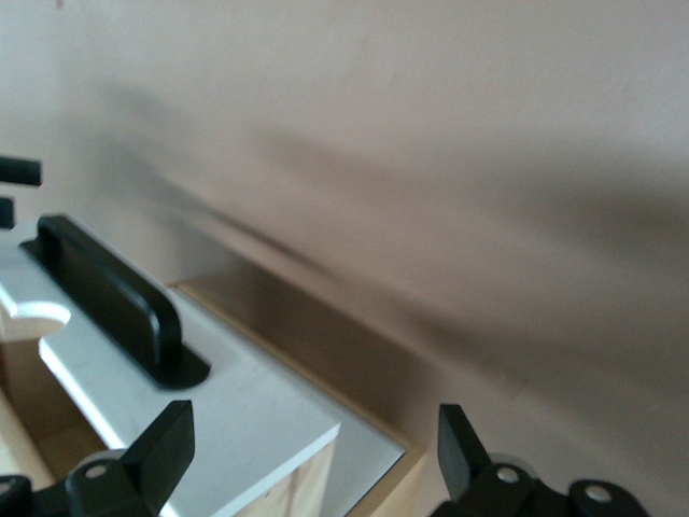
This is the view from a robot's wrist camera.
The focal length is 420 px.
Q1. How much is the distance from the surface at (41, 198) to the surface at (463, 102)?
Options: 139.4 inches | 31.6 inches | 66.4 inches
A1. 31.6 inches

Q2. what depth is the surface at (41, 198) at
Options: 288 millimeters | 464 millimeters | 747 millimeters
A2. 747 millimeters

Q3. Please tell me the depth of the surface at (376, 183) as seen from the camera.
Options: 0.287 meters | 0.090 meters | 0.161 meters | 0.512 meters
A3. 0.287 meters

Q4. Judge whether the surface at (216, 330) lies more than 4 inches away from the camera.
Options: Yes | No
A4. Yes

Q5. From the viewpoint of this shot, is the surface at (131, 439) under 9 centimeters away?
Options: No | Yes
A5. No

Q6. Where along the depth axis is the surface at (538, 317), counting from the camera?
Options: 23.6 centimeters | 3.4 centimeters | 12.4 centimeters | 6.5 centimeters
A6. 23.6 centimeters

